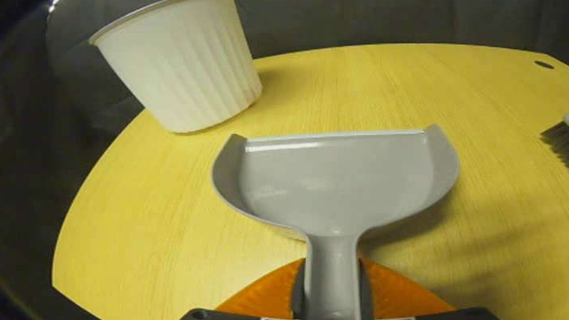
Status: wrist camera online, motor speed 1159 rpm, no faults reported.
Prompt: Pick the nearer of the grey dustpan located at [337, 180] and the point at [297, 114]. Reply in plain English.
Response: The grey dustpan located at [337, 180], I think.

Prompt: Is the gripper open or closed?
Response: Closed around a handle

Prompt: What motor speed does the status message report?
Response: The reported motor speed is 1159 rpm.

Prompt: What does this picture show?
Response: A grey dustpan is held by its handle above a light wooden tabletop, with a white ribbed bin behind it and the edge of a brush at the right.

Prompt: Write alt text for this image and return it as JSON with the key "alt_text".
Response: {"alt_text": "A gripper holding a grey dustpan over a light wooden table with a white bin on it"}

Prompt: What distance separates the point at [521, 121] from the camera in m? Reply in plain English.
Response: Around 0.176 meters.

